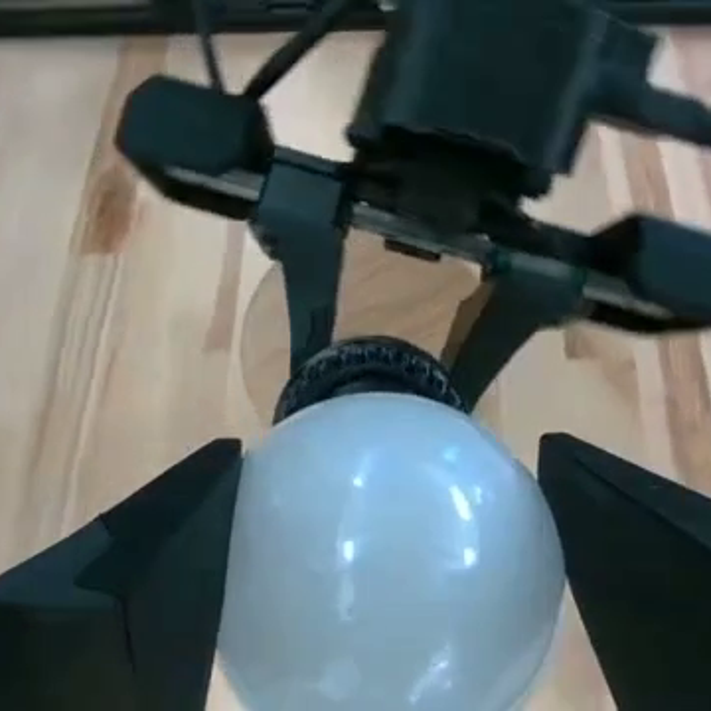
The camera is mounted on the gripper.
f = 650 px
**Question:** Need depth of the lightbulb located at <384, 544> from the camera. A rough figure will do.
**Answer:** 9 cm.

